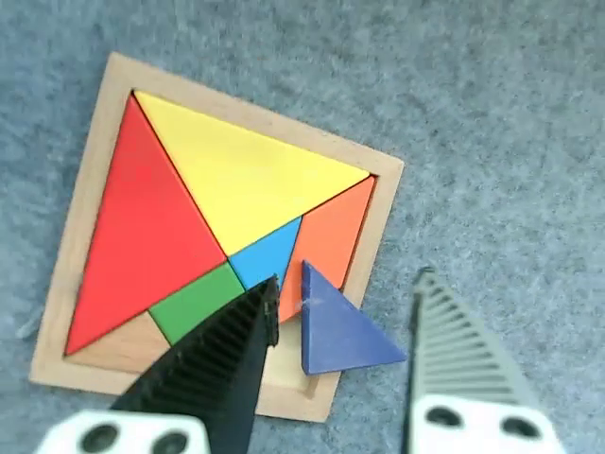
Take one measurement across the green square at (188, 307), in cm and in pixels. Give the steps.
True size ~ 3.5 cm
Edges: (159, 327), (237, 276)
Size in pixels = sqrt((237 - 159)**2 + (327 - 276)**2) = 93 px
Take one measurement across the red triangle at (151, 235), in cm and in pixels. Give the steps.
True size ~ 4.7 cm
Edges: (96, 222), (224, 254)
Size in pixels = sqrt((224 - 96)**2 + (254 - 222)**2) = 132 px
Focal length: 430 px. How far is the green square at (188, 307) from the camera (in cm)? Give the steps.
Depth = focal length * true size / size in pixels = 430 * 3.5 / 93 = 16.2 cm
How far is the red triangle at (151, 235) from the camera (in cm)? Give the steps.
Depth = focal length * true size / size in pixels = 430 * 4.7 / 132 = 15.3 cm
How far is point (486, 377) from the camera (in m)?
0.085
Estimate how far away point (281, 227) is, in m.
0.173
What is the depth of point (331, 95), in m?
0.179
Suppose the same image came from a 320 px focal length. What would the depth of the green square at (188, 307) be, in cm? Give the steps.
Depth = focal length * true size / size in pixels = 320 * 3.5 / 93 = 12.0 cm
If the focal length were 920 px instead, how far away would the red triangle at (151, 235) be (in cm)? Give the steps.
Depth = focal length * true size / size in pixels = 920 * 4.7 / 132 = 32.8 cm
